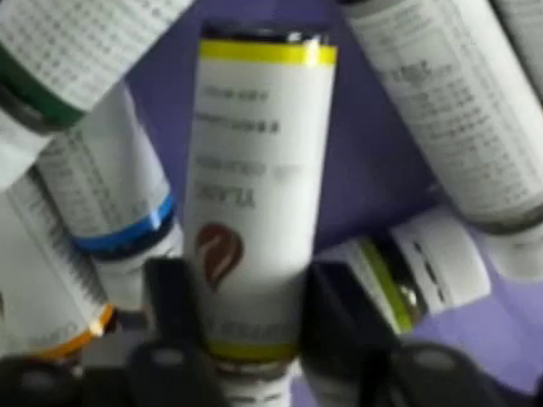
(1) Guess how far the small white cylindrical bottle at column 257, row 166 is from the lens. Use cm. Number only.
Solution: 15.8
(2) For point column 429, row 298 and point column 26, row 69, whose distance to the camera is larger?
Solution: point column 429, row 298
(3) So how far is point column 267, row 335 from the small white cylindrical bottle at column 257, row 166 (cm)? Number only.
Solution: 3.1
(4) Camera-wise, point column 451, row 168 or point column 178, row 305, which is closer?
Solution: point column 178, row 305
(5) How far does the camera sit from point column 72, row 55 (cm)? Number only.
Solution: 14.8
(6) What's the camera's distance to point column 267, row 335 (cm)? Number only.
Solution: 16.6
